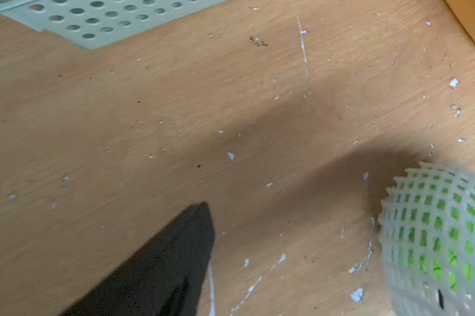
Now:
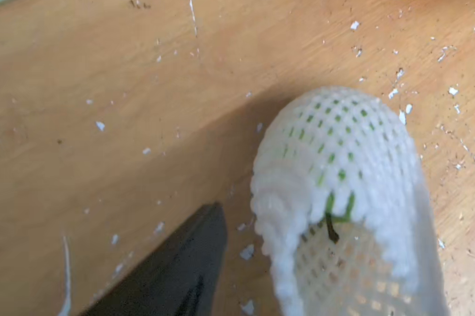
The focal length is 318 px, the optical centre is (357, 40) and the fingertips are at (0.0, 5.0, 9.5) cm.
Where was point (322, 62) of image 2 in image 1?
[423, 118]
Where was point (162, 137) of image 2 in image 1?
[282, 173]
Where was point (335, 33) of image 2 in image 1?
[435, 89]
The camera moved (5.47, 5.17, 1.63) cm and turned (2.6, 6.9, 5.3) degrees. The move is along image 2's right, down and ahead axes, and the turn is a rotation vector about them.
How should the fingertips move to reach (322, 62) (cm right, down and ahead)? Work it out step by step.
In image 1: (423, 118)
Lens distortion: small
With the camera's turn undone = (423, 118) rotated by (-2.6, -6.9, -5.3) degrees = (392, 127)
Shift in x = 392 - 322 = 70 px
Pixels from centre = 392 - 357 = 35 px
Depth = (focal length · move right - pixels from centre · move ahead) / shift = (318 · 5.47 - 35 · 1.63) / 70 = (1739.46 - 57.05) / 70 = 1682.41 / 70 = 24.0 cm
Right of the camera = (x - centre x) · depth / focal length = (322 - 357) · 24.0 / 318 = -2.6 cm
Down from the camera = (y - centre y) · depth / focal length = (62 - 40) · 24.0 / 318 = 1.7 cm
From the fingertips = (right, down, depth) - fingertips = (-2.6, 1.7, 24.0) - (0.0, 5.0, 9.5) = (-2.6, -3.3, 14.5) cm
If I closed now, would that point be between the fingertips? no
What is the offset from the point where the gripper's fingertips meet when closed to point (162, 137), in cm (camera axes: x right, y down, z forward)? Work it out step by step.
In image 1: (282, 173)
Lens distortion: small
With the camera's turn undone = (282, 173) rotated by (-2.6, -6.9, -5.3) degrees = (252, 204)
Shift in x = 252 - 162 = 90 px
Pixels from centre = 252 - 357 = -105 px
Depth = (focal length · move right - pixels from centre · move ahead) / shift = (318 · 5.47 - (-105) · 1.63) / 90 = (1739.46 - (-171.15)) / 90 = 1910.61 / 90 = 21.2 cm
Right of the camera ≈ -13.0 cm
Down from the camera ≈ 6.1 cm
From the fingertips = (right, down, depth) - fingertips = (-13.0, 6.1, 21.2) - (0.0, 5.0, 9.5) = (-13.0, 1.1, 11.7) cm
If I closed now, would that point be between the fingertips? no
